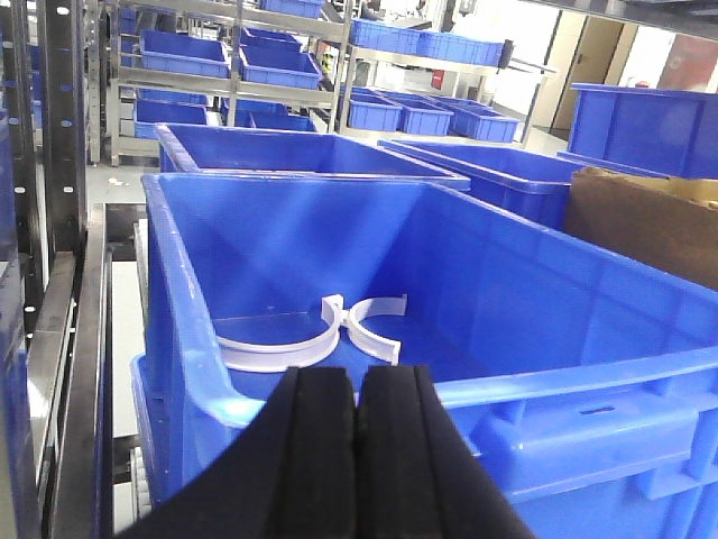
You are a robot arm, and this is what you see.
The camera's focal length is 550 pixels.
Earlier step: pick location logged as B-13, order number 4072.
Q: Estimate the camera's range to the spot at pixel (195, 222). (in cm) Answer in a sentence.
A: Measured from the camera, the spot at pixel (195, 222) is 56.1 centimetres away.
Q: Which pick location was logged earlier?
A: The logged pick location was B-13.
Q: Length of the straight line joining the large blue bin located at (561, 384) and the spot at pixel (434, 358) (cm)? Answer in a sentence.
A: The direct distance between the large blue bin located at (561, 384) and the spot at pixel (434, 358) works out to 33.6 centimetres.
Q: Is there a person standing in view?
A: No, nobody's visible.
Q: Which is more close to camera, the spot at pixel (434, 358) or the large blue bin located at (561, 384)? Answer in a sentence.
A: Weighing the spot at pixel (434, 358) against the large blue bin located at (561, 384) for camera distance, the nearer is the large blue bin located at (561, 384).
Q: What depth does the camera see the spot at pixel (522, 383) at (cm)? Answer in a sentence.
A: The scene depth at the spot at pixel (522, 383) is 22.7 centimetres.
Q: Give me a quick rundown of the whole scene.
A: A large blue plastic bin fills the middle of the view, with a white curved part lying inside it and dark gripper fingers in front. More blue bins sit behind it and on metal racks in the background. A brown cardboard box is partly visible at the right edge.
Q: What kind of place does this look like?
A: It looks like an indoor storage or warehouse area with metal shelving.
